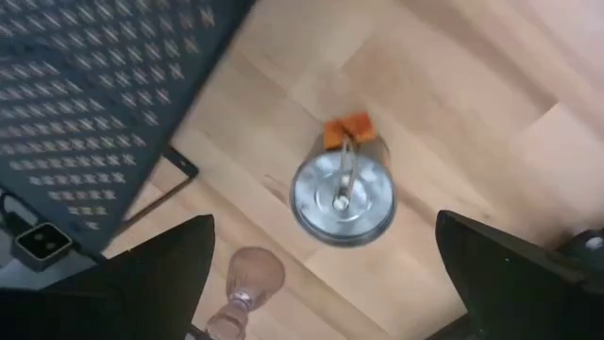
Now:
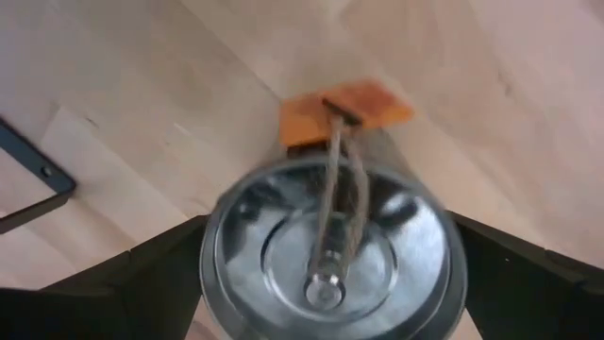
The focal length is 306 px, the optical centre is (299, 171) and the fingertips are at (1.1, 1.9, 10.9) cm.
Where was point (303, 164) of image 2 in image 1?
[332, 155]
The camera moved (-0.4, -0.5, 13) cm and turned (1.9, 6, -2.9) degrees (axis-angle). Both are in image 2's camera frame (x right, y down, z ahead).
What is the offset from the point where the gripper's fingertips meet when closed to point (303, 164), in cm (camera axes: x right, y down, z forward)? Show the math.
Match in image 1: (332, 155)
Lens distortion: small
With the camera's turn undone = (332, 155) rotated by (-1.9, -6, 2.9) degrees = (300, 166)
Disparity in x = 300 - 303 = -3 px, too small to triangulate
Depth by eye ~ 9.1 cm
Right of the camera = (x - centre x) * depth / focal length = (303 - 299) * 9.1 / 306 = 0.1 cm
Down from the camera = (y - centre y) * depth / focal length = (164 - 171) * 9.1 / 306 = -0.2 cm
Offset = (right, down, depth) - fingertips = (0.1, -0.2, 9.1) - (1.1, 1.9, 10.9) = (-1.0, -2.1, -1.8) cm
Between the fingers? no
